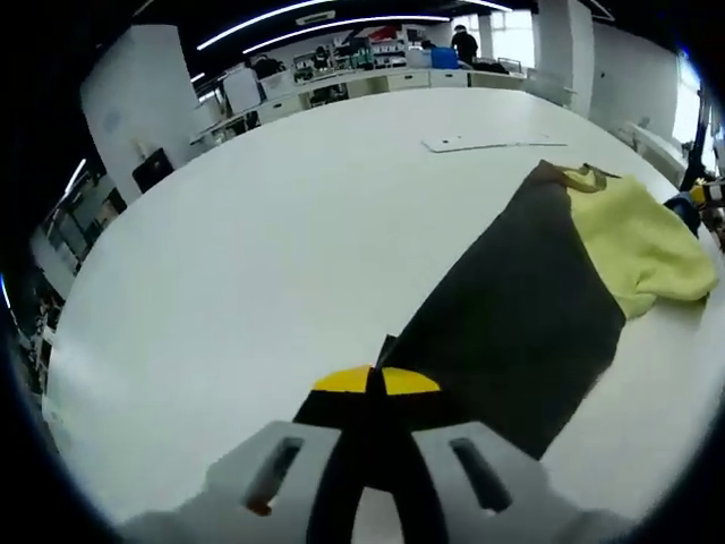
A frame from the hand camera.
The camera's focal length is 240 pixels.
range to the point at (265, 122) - 64.3in
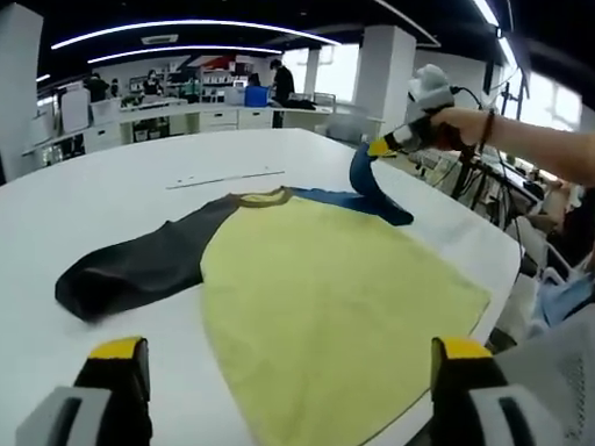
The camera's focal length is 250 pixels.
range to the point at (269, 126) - 97.8in
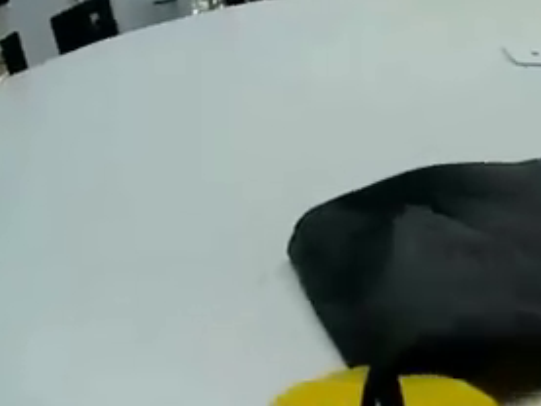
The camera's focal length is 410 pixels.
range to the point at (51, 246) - 10.0in
